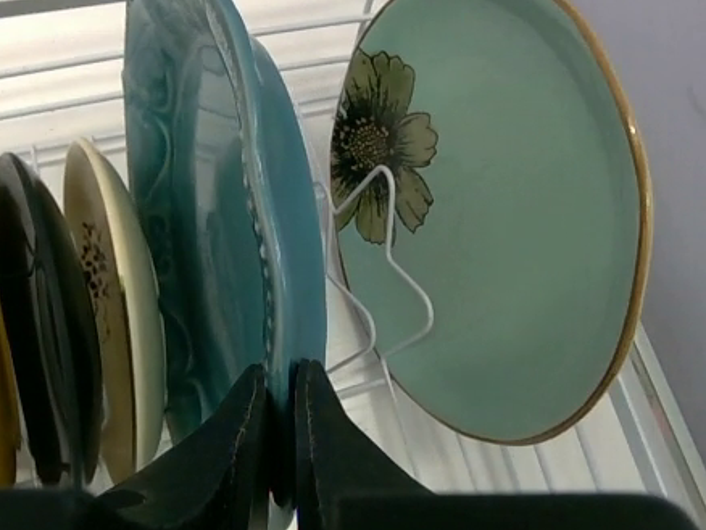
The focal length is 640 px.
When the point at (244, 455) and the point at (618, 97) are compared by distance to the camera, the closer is the point at (244, 455).
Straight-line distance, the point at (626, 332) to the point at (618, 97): three inches.
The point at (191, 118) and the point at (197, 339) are three inches apart.
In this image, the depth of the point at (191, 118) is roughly eight inches.
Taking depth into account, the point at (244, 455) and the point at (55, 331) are five inches apart.
